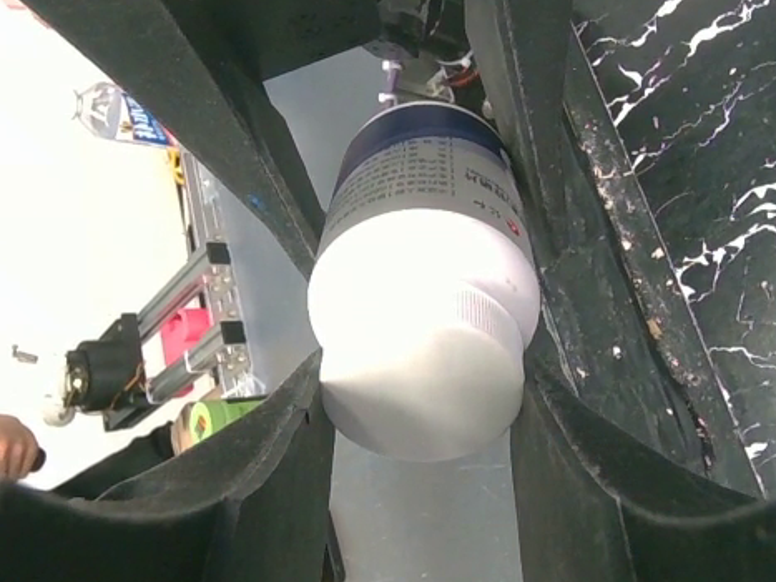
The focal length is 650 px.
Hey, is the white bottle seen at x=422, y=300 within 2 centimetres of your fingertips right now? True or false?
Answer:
false
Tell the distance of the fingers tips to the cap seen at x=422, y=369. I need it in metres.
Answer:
0.03 metres, roughly.
